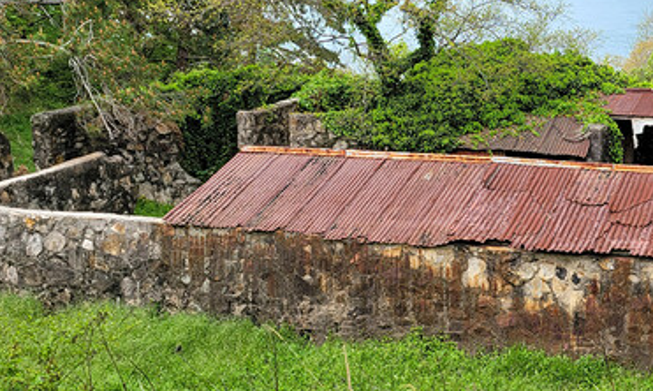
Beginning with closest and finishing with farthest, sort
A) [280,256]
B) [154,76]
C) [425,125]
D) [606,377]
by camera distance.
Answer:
[606,377] → [280,256] → [425,125] → [154,76]

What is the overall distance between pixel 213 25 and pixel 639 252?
1789 cm

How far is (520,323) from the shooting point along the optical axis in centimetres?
962

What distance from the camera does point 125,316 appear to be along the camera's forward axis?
34.8 ft

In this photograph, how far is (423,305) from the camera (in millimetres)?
9982

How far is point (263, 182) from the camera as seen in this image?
11.6m

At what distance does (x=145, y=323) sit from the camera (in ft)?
34.9

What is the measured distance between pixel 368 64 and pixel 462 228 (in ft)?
28.1

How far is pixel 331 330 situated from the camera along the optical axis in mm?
10352

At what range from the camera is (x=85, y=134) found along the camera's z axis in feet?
57.6

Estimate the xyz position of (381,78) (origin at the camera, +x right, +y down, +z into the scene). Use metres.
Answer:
(0.97, -2.09, 17.10)

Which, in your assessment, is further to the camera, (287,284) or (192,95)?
(192,95)

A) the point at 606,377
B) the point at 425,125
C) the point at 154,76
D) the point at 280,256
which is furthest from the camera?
the point at 154,76

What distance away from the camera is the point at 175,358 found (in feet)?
31.6

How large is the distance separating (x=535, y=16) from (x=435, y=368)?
1135 centimetres

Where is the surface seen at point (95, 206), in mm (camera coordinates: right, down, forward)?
(-3745, 188, 15661)

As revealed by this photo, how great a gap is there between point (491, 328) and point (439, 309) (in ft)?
1.91

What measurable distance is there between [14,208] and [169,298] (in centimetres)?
274

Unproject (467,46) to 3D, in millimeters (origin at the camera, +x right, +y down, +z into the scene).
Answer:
(2592, -2735, 17620)

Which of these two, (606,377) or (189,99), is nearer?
(606,377)

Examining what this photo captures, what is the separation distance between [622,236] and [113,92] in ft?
36.0

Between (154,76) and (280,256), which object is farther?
(154,76)

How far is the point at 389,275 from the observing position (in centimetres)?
1008
